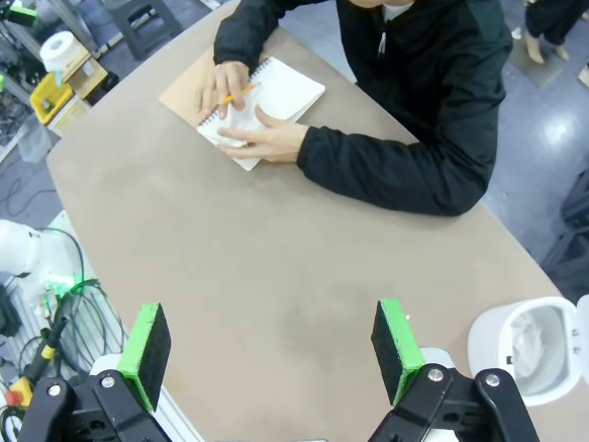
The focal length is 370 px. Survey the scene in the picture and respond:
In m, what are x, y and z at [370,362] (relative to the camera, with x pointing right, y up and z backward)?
(0.112, -0.210, -0.510)

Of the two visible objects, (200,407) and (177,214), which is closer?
(200,407)

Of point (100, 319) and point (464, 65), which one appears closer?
point (464, 65)

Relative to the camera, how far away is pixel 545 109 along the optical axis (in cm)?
150.7

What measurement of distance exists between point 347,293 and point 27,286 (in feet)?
2.277

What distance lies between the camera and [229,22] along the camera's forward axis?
0.653 meters

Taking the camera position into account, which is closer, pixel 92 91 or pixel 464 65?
pixel 464 65

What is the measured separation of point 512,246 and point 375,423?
352mm

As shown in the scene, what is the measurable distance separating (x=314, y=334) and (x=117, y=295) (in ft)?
1.168

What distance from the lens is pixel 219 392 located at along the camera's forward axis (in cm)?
53.0

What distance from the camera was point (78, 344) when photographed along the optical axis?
731 mm

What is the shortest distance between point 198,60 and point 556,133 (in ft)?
5.528

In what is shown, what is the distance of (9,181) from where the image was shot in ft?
5.943

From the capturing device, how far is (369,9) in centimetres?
59.4

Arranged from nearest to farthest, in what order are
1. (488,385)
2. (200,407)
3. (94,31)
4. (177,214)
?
(488,385)
(200,407)
(177,214)
(94,31)

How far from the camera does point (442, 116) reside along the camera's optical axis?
51.2 centimetres

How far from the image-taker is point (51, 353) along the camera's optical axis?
26.55 inches

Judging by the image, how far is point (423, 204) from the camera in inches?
20.50

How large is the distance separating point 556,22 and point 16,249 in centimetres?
224.6

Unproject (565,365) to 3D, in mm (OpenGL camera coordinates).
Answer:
(360, -193, -367)

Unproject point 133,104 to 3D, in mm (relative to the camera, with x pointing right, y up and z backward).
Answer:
(-345, 249, -711)

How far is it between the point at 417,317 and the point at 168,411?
53.6 centimetres

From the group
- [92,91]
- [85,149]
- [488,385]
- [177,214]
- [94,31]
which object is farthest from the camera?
[94,31]
